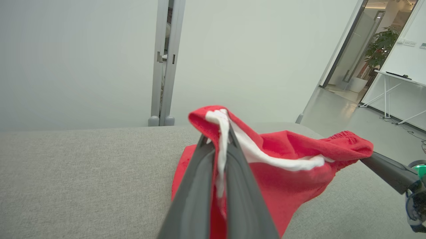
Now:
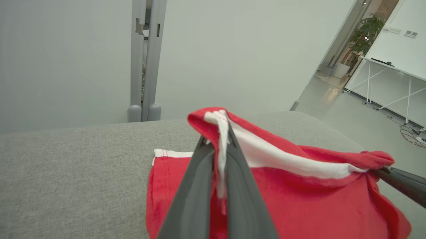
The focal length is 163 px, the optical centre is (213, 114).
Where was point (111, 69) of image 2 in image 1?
[138, 88]
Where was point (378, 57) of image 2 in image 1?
[393, 70]
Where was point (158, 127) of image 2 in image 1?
[170, 128]
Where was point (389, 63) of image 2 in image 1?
[405, 76]
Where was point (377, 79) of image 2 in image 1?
[394, 92]
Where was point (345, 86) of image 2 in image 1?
[362, 100]
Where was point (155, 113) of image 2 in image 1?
[169, 123]
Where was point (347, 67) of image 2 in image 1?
[364, 81]
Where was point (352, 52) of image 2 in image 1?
[369, 66]
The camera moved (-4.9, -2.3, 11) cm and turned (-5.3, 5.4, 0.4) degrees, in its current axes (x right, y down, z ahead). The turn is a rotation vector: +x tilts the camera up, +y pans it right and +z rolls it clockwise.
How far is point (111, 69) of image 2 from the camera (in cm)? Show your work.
Same point in image 1: (138, 88)
Lens distortion: small
With the camera's turn undone = (138, 88) rotated by (5.3, -5.4, -0.4) degrees = (116, 71)
Parallax in x = 116 - 111 = 5 px, too small to triangulate
Depth ≈ 44.5 cm
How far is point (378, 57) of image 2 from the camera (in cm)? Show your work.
Same point in image 1: (393, 70)
Lens distortion: too large to triangulate
Depth ≈ 260.6 cm
